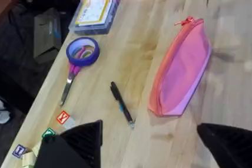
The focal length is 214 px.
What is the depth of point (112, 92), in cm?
55.2
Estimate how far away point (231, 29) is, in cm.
52.0
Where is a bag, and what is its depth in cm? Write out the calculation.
Position in the image: (180, 68)
Edge pixels: (161, 116), (203, 19)
Size in pixels = sqrt((203 - 161)^2 + (116 - 19)^2) = 106 px
Physical size: about 22.5 cm
Depth = focal length * physical size / size in pixels = 214 * 22.5 / 106 = 45.4 cm
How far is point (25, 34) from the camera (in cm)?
238.3
